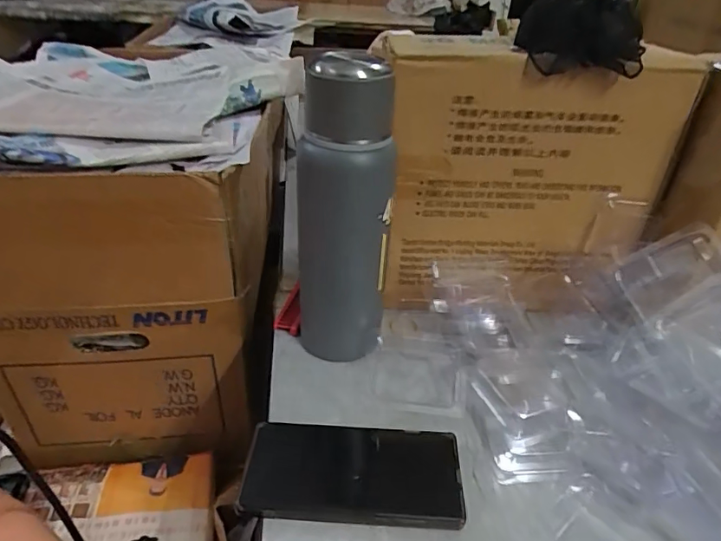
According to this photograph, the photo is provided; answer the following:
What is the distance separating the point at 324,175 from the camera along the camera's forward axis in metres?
0.410

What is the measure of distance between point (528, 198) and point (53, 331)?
55.4 centimetres

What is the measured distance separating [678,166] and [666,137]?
3.5 centimetres

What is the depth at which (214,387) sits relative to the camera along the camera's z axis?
26.07 inches

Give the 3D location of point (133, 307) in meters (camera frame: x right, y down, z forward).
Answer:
(-0.260, 0.042, 0.567)

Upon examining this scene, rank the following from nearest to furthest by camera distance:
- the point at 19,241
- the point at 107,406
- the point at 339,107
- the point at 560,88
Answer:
the point at 339,107 < the point at 560,88 < the point at 19,241 < the point at 107,406

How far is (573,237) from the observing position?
1.701ft

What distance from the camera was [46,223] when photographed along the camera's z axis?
0.505 meters

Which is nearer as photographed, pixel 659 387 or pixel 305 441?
pixel 305 441

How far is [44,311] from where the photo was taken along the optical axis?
551mm

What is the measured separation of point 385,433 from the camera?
0.408 meters

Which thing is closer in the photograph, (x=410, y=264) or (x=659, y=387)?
(x=659, y=387)

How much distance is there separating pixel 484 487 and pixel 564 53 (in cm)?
36.0

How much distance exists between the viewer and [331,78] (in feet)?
1.152

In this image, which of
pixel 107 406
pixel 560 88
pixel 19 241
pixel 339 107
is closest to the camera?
pixel 339 107

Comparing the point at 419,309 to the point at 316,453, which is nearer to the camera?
the point at 316,453

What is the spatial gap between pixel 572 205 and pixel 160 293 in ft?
1.500

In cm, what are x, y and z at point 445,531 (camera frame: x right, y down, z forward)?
(6.1, 18.6, 35.2)

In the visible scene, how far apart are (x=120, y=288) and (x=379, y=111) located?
362 mm

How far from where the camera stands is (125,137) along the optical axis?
1.806 ft

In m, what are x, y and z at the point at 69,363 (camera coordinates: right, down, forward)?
(-0.359, 0.115, 0.611)

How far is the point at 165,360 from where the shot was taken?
62.4 cm

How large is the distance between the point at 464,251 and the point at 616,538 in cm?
28.4
